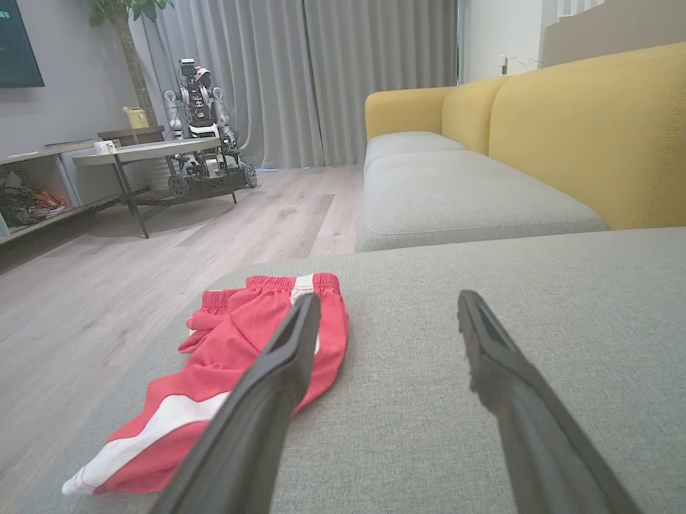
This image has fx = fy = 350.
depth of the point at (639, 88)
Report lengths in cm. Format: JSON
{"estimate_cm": 61.8}

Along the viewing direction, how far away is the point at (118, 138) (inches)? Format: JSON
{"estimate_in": 103.8}

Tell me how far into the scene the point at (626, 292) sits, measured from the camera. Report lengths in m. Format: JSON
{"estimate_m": 0.350}

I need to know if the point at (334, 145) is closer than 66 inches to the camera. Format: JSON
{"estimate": false}

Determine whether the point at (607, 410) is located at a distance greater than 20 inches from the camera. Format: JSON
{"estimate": false}

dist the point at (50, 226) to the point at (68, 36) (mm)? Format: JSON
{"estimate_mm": 1364}

